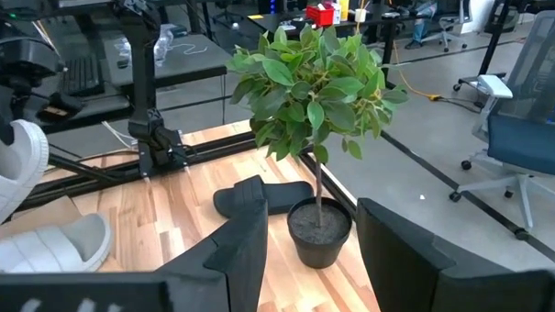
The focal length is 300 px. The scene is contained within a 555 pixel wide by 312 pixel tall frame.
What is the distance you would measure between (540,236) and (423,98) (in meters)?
2.014

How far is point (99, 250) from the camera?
43.9cm

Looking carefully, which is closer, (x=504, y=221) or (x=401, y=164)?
(x=504, y=221)

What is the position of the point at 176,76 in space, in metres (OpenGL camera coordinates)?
(-0.389, 0.307, -1.165)

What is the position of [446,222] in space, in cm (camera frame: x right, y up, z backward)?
(110.7, -43.6, -189.5)

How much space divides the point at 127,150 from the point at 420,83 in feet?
12.208

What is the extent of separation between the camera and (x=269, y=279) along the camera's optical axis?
23.05 inches

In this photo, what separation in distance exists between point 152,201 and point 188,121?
2.486m

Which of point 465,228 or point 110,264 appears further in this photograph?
point 465,228

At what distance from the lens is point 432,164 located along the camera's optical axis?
2.396m

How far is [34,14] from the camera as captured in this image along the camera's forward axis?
46.0cm

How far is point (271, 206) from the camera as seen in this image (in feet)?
2.301

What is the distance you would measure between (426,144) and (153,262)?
2597mm

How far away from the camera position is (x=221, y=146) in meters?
0.955

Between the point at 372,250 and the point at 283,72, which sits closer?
the point at 372,250

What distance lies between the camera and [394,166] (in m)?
2.399

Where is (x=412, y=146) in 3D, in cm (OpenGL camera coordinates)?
(121.8, 8.6, -263.5)

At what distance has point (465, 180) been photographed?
2.219 meters

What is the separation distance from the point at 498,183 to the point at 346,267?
77.09 inches

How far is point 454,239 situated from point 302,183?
152.6 centimetres

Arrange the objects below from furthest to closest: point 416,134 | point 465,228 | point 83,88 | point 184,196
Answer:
point 416,134, point 465,228, point 83,88, point 184,196

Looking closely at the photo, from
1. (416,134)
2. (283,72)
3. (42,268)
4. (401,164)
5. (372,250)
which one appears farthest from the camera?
(416,134)

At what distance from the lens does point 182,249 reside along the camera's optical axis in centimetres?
65.0
